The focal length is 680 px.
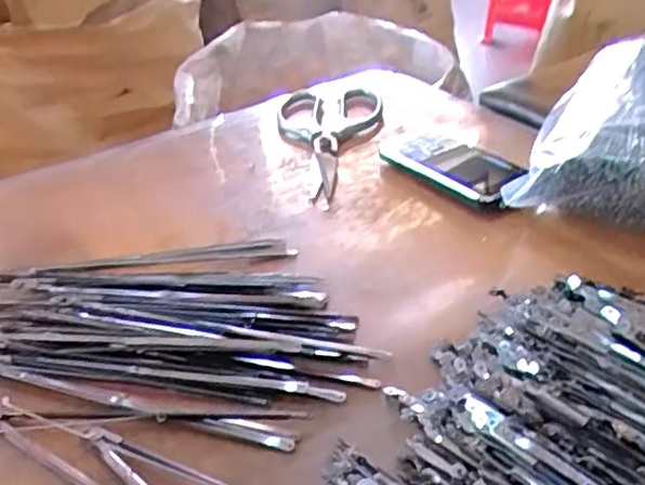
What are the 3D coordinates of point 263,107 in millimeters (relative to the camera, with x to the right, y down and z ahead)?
(-58, -133, 674)

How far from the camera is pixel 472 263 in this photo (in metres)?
0.429

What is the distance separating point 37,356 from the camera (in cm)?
37.3

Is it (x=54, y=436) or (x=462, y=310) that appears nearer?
(x=54, y=436)

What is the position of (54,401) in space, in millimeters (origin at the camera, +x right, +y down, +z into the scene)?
(-137, 81, 348)

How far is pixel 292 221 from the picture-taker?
48.8cm

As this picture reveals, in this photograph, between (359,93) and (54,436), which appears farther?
(359,93)

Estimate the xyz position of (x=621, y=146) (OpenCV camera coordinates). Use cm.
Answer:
(18.4, -5.9, 41.9)

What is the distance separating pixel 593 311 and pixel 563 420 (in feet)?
0.272

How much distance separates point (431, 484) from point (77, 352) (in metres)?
0.205

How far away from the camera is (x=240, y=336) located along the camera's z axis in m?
0.366

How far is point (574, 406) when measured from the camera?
0.266 m

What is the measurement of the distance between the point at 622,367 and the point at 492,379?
5.5 cm

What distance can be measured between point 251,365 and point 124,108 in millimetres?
716

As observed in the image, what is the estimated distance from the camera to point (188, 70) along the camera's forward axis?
0.888 metres

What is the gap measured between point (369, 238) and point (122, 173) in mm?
245

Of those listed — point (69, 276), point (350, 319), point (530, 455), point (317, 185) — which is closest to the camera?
point (530, 455)

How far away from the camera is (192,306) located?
0.394 meters

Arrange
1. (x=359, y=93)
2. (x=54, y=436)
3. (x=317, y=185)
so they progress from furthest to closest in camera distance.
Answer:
(x=359, y=93), (x=317, y=185), (x=54, y=436)

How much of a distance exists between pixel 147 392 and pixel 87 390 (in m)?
0.032

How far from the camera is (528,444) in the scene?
249 mm

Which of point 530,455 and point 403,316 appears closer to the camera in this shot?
point 530,455

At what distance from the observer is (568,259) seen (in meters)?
0.431
